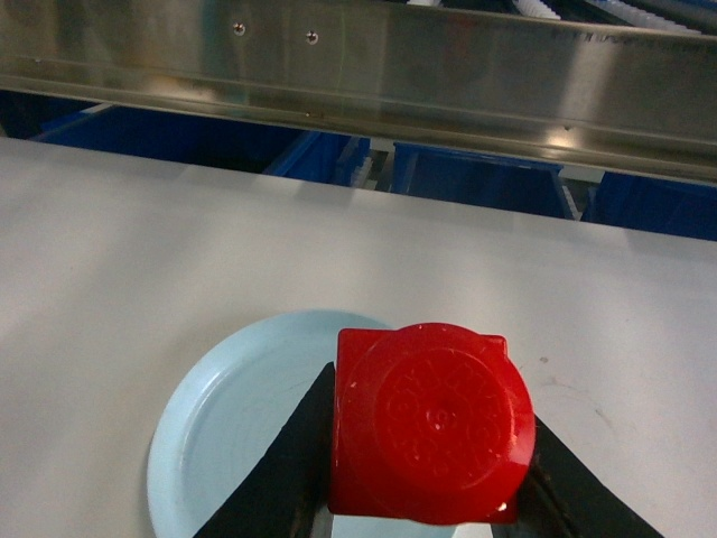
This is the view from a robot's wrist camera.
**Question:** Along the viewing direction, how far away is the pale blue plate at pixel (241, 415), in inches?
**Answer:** It's 11.0 in away.

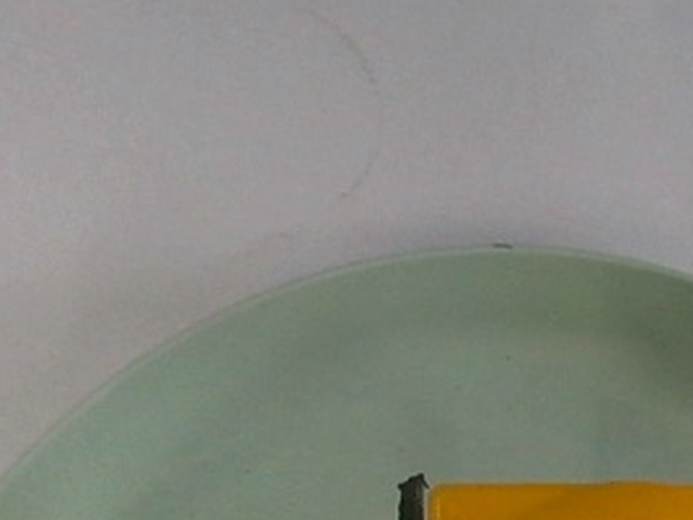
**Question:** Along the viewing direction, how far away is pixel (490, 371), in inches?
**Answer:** It's 6.8 in away.

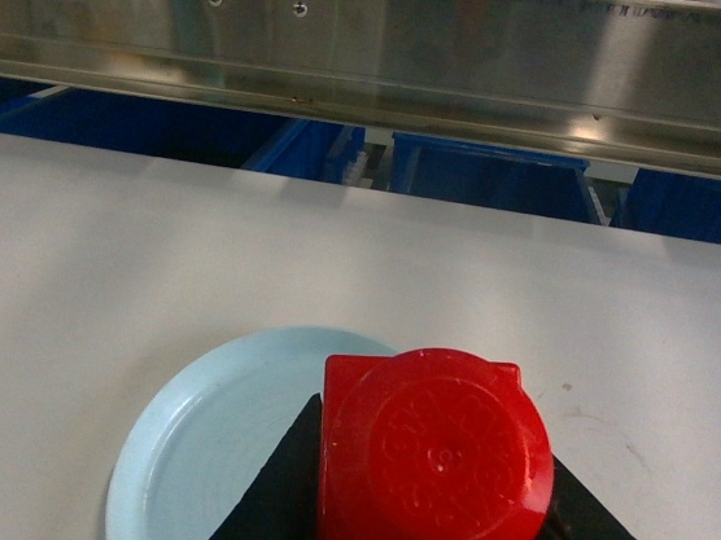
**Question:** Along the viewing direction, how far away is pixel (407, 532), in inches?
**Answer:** It's 2.4 in away.

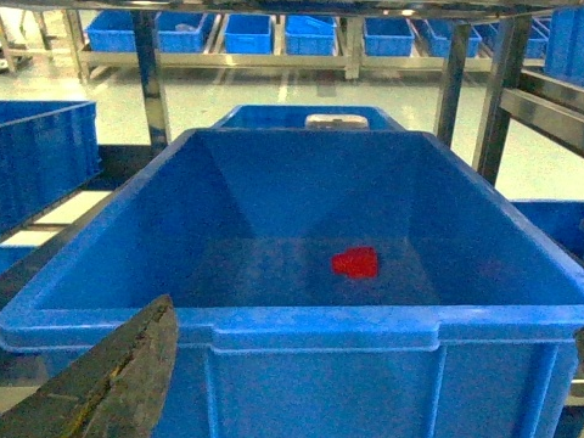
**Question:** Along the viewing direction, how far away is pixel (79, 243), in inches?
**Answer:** It's 14.1 in away.

